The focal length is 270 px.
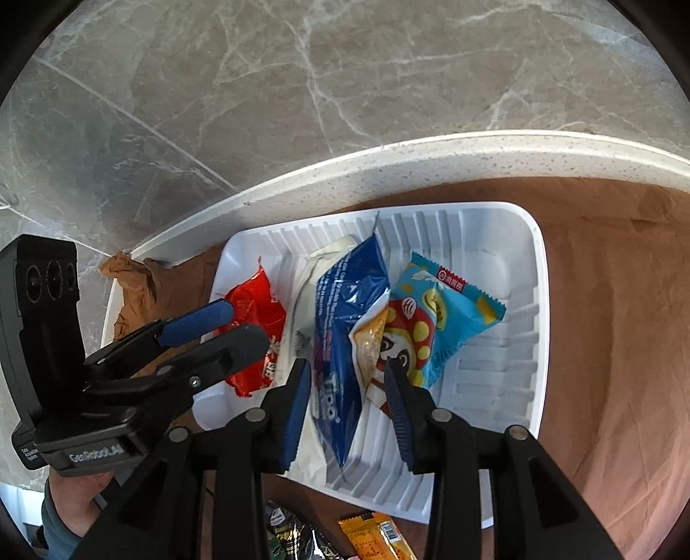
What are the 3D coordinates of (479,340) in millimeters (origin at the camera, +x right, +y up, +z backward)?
(84, -27, -149)

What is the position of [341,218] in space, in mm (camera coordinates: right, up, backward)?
(-3, 58, -188)

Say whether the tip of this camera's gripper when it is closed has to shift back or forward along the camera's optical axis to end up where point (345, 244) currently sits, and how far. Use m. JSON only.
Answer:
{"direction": "forward", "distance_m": 0.065}

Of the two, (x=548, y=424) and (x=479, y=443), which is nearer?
(x=479, y=443)

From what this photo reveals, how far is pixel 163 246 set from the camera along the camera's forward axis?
0.303 m

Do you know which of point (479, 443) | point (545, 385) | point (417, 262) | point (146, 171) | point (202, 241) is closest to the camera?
point (479, 443)

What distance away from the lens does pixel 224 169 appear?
0.593 ft

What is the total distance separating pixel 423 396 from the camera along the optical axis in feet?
0.289

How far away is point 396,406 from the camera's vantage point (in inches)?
3.63

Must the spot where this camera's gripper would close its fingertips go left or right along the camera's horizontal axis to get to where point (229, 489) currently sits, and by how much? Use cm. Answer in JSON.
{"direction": "left", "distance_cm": 2.9}

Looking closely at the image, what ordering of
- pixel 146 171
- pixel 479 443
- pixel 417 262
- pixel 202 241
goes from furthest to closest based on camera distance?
pixel 202 241 > pixel 146 171 > pixel 417 262 > pixel 479 443

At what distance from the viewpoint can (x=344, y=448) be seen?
11.6 centimetres

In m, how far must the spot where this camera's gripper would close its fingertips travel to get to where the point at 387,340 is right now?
0.030

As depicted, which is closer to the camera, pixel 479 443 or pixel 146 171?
pixel 479 443

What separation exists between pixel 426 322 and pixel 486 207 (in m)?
0.083

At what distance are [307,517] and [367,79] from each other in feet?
1.002

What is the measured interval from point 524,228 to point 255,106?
0.178 meters

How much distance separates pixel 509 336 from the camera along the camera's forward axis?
0.456 feet

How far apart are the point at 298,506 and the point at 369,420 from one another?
10.7 cm

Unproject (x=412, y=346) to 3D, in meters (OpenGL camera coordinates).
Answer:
(0.035, -0.026, -0.132)

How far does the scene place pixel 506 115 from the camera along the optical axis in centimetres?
10.3

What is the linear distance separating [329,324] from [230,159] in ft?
0.494

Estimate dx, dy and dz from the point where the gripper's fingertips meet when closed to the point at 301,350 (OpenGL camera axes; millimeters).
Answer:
(-28, 4, -25)

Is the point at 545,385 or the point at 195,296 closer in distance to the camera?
the point at 545,385

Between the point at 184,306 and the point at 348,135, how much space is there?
0.287m

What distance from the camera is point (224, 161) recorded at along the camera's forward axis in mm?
171

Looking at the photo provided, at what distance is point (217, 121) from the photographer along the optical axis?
0.427 feet
